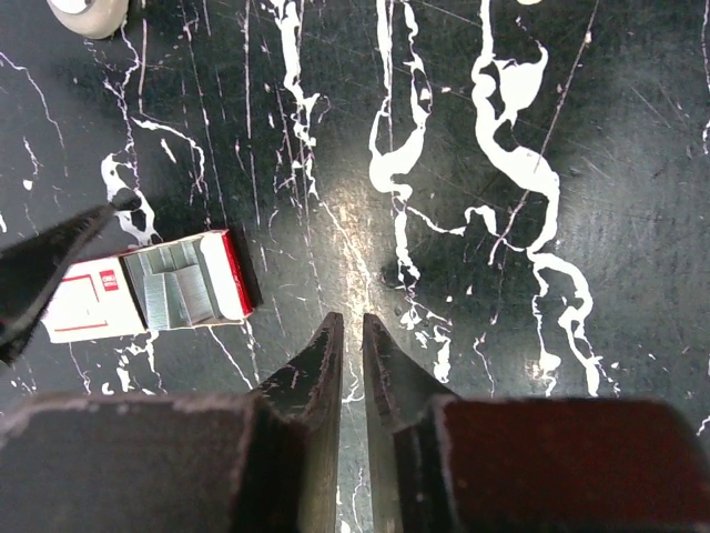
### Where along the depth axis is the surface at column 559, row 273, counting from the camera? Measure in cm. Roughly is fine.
It's roughly 15 cm from the lens.

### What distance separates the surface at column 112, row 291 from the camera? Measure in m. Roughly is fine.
That's 0.21 m.

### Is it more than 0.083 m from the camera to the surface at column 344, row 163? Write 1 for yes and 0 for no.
1

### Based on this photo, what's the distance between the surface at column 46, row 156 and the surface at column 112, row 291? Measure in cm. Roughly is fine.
About 7 cm apart.

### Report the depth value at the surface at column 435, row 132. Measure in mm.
Close to 151 mm.

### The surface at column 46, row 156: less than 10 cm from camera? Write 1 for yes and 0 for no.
0

